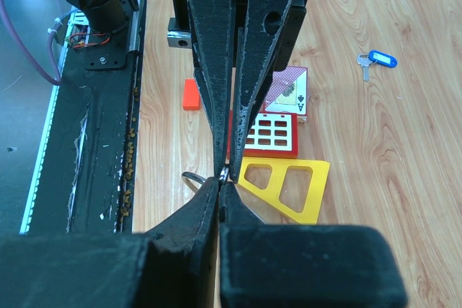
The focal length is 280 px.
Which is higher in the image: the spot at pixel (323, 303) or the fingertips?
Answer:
the fingertips
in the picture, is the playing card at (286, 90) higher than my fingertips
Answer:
yes
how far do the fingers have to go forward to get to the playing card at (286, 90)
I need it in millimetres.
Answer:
roughly 256 millimetres
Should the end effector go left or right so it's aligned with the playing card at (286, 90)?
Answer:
right
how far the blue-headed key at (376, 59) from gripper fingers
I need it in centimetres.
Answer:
roughly 42.3 centimetres
